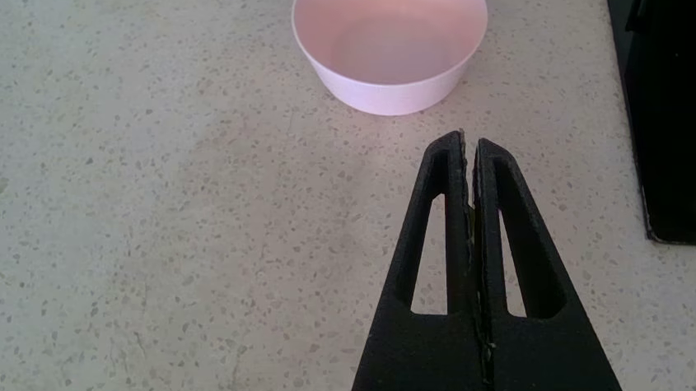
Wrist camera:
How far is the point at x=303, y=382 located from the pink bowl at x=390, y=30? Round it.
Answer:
Close to 0.24 m.
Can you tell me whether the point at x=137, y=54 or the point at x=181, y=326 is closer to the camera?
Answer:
Closer: the point at x=181, y=326
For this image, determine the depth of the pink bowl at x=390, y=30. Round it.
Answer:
Approximately 0.38 m.
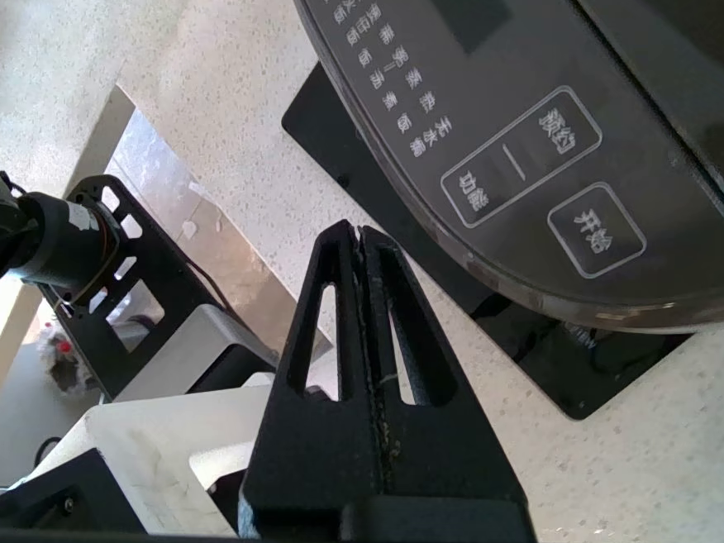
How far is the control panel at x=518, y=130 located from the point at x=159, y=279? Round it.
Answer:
Close to 0.45 m.
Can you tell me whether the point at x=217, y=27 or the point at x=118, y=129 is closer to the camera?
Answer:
Closer: the point at x=217, y=27
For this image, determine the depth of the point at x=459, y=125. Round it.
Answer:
Approximately 0.18 m.
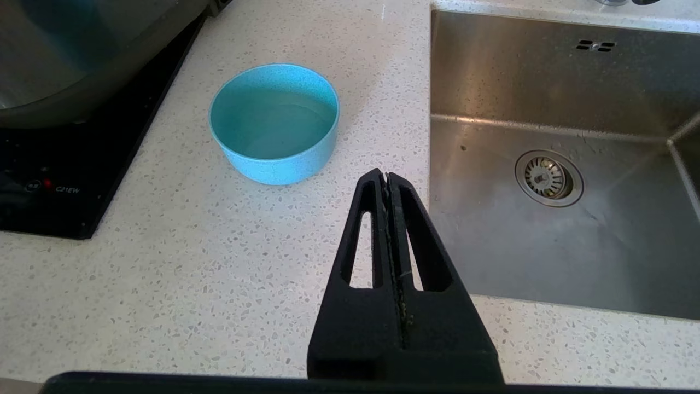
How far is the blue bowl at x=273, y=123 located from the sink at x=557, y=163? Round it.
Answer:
Close to 0.40 m.
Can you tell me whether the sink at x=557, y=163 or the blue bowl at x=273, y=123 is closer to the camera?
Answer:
Closer: the blue bowl
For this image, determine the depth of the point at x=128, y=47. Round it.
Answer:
Approximately 0.31 m.
